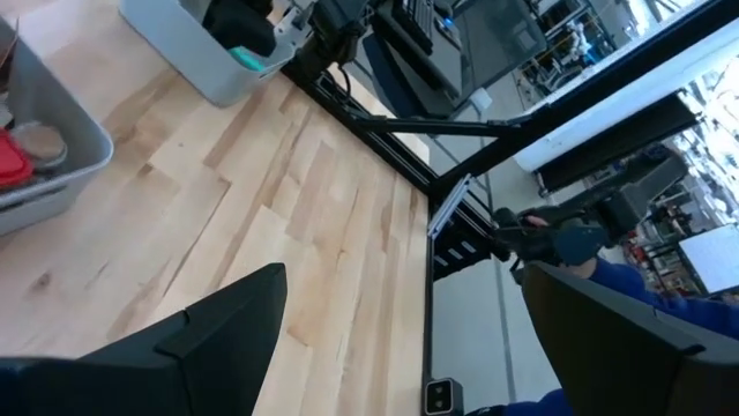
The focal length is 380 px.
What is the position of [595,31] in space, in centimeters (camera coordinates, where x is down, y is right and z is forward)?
(-212.2, 262.8, 437.2)

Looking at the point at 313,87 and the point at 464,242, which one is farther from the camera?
the point at 464,242

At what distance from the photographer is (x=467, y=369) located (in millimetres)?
2021

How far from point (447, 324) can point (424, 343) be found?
160.4 centimetres

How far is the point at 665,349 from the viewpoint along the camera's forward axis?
2.41 inches

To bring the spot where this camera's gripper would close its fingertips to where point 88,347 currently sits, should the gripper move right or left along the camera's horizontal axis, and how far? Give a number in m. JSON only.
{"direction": "left", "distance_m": 0.237}

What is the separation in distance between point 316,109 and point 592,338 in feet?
2.15

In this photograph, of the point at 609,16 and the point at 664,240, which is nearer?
the point at 609,16

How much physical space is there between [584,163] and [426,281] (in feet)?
13.30

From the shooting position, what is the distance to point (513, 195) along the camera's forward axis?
3.83m

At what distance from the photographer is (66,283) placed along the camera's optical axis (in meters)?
0.30

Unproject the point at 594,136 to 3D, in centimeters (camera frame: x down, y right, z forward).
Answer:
(-80.2, 238.0, 399.2)

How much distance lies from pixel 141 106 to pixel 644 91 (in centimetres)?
444.0

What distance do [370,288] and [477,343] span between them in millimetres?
1880

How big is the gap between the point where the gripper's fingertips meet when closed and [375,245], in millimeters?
505

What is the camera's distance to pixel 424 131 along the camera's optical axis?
28.19 inches

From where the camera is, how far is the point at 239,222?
1.473ft

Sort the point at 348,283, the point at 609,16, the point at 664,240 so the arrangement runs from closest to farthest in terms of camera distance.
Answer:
the point at 348,283 → the point at 609,16 → the point at 664,240

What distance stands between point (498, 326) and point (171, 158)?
7.934 ft

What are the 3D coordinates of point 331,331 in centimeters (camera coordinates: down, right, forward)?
(15.0, -5.1, 46.9)

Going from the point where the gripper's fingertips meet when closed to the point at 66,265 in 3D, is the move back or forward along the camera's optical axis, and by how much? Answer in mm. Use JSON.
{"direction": "forward", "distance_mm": 200}

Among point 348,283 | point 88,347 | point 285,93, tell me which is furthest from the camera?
point 285,93

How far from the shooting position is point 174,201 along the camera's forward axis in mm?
404

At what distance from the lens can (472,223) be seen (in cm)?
87.3

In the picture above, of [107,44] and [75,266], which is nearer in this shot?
[75,266]

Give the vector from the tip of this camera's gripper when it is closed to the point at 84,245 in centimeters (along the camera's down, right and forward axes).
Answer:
(1.1, -26.4, 21.6)

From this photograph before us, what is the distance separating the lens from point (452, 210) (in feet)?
2.53
